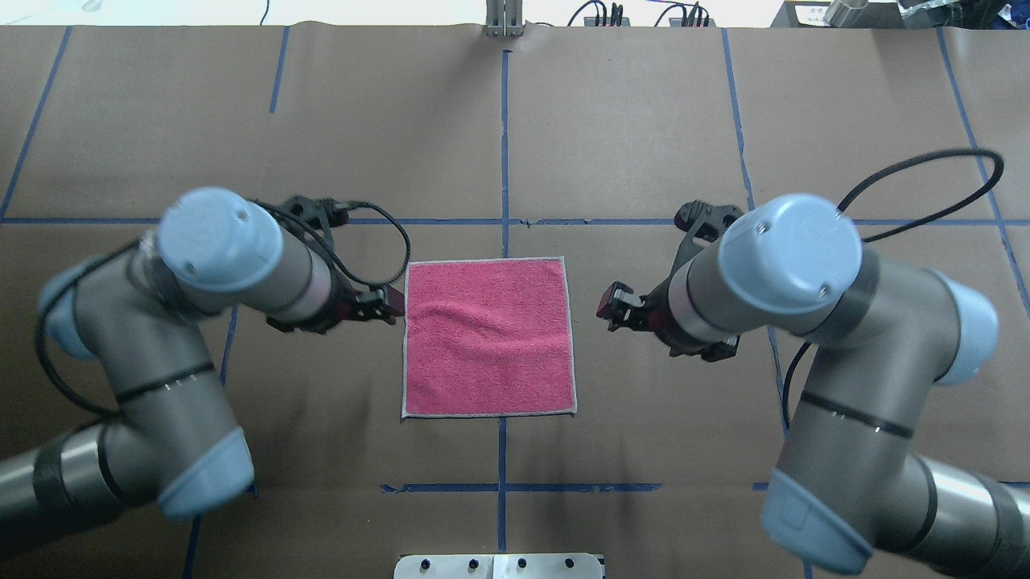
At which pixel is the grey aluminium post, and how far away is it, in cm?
(504, 18), 98.9 cm
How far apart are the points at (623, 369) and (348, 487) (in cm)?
41.4
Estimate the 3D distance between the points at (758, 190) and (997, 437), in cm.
48.3
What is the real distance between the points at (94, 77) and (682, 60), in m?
1.044
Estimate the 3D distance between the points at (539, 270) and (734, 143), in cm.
40.8
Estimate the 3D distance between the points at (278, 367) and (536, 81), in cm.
63.7
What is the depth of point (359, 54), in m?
1.021
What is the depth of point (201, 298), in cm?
44.6
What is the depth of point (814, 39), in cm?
103.5
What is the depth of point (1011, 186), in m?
0.930
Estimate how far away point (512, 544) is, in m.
0.733
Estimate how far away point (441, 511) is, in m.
0.744
